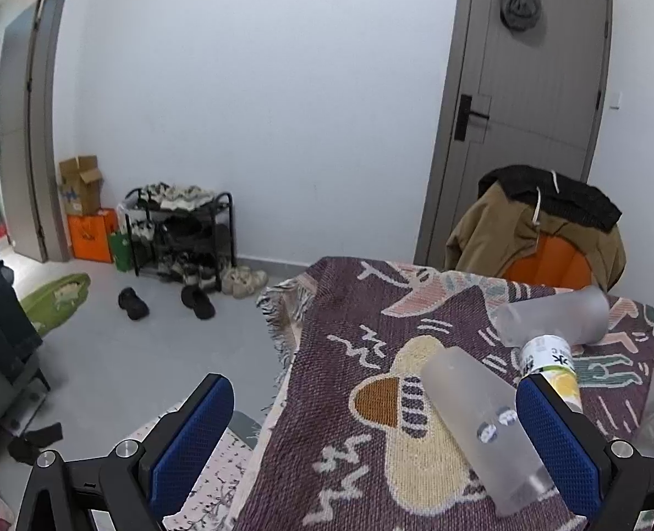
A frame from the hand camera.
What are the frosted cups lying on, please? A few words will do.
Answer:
A purple patterned woven cloth
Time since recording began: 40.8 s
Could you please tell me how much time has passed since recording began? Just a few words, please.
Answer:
40.8 seconds
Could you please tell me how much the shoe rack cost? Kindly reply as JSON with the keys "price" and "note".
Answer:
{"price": null, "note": "The photo can't show what the shoe rack cost."}
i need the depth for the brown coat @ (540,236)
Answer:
3.1 feet.
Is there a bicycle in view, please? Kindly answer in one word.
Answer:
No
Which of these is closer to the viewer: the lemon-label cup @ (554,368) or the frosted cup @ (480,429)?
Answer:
The frosted cup.
